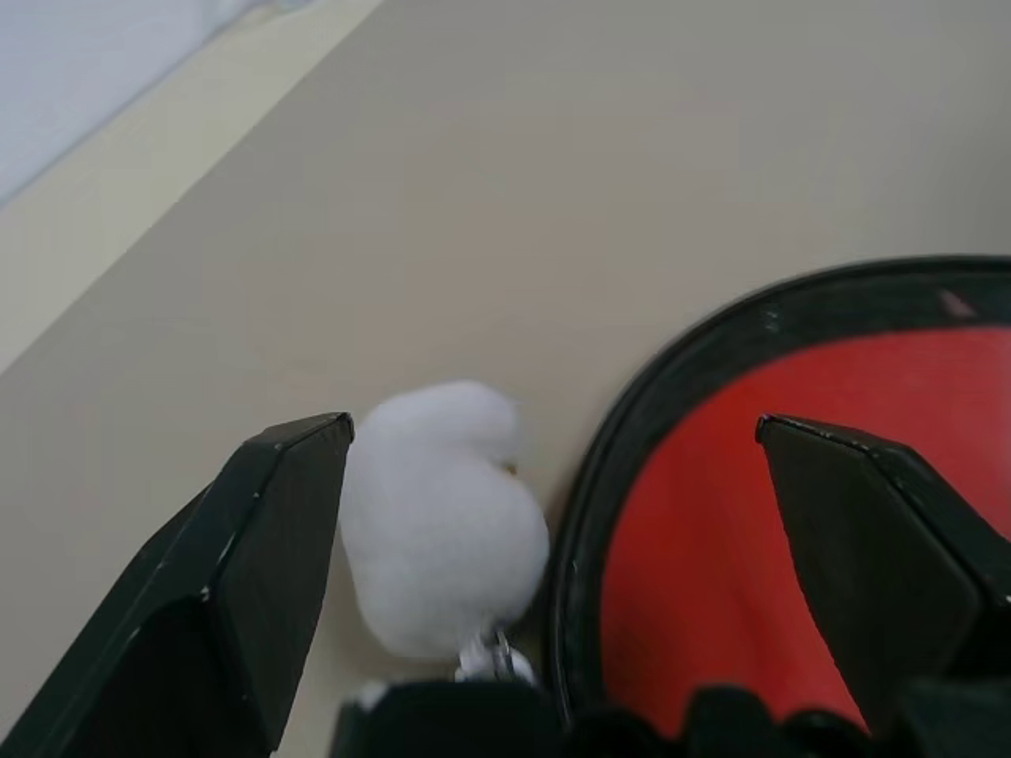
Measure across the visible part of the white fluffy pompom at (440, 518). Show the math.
Actual size ≈ 5.6 cm
Edges: (409, 394), (471, 640)
Size in the image = √((471 − 409)² + (640 − 394)²) = 254 px
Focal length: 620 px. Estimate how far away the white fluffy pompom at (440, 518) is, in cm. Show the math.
Depth = focal length × actual size / size in the image = 620 × 5.6 / 254 = 13.7 cm
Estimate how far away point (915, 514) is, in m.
0.067
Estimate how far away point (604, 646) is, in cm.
12.9
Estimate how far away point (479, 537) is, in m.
0.129
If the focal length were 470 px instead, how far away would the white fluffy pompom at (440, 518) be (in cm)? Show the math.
Depth = focal length × actual size / size in the image = 470 × 5.6 / 254 = 10.4 cm
